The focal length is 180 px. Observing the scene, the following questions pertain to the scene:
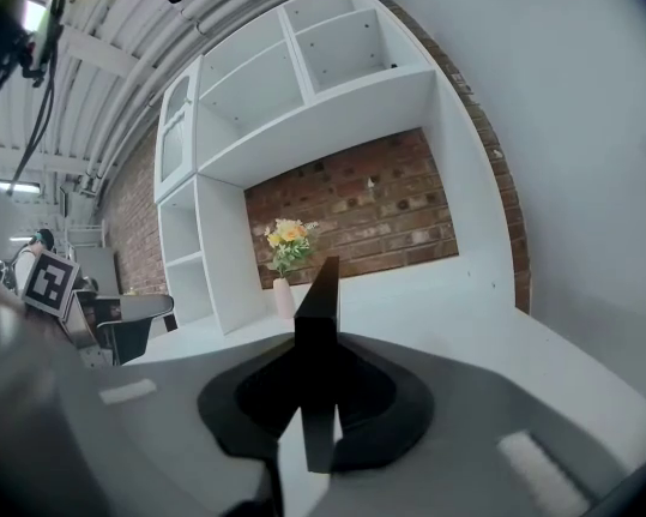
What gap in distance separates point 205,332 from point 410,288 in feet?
2.11

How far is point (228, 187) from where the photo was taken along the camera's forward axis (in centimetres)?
57.3

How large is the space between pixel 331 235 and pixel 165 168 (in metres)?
0.69

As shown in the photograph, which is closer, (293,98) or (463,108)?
(463,108)

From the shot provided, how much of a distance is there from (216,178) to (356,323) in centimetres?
60.9

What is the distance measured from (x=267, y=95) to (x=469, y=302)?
35.76 inches

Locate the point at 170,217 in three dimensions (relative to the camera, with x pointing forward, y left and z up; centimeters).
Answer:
(57.4, 60.4, 14.9)

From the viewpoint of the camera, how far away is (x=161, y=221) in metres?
0.54

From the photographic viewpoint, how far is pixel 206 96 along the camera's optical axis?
1.393 ft

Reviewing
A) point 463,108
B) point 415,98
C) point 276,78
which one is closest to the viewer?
point 463,108

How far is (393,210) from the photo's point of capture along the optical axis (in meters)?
0.58

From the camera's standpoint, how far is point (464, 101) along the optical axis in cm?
43.4

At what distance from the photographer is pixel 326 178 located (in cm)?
63.4

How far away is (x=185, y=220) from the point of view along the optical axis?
635 mm

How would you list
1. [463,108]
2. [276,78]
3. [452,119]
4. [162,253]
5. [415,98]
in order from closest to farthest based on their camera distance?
[463,108] → [452,119] → [415,98] → [276,78] → [162,253]

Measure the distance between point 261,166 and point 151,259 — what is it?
1.35m

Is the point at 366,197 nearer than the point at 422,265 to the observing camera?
No

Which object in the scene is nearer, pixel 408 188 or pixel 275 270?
pixel 408 188

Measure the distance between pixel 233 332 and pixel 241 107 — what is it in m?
0.81

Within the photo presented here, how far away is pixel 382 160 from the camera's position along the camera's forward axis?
0.56m

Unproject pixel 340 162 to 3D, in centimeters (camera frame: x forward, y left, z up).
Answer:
(61.0, -6.8, 35.4)

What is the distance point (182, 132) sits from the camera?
1.443ft

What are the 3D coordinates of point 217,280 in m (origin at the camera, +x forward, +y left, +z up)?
(0.484, 0.307, -0.068)
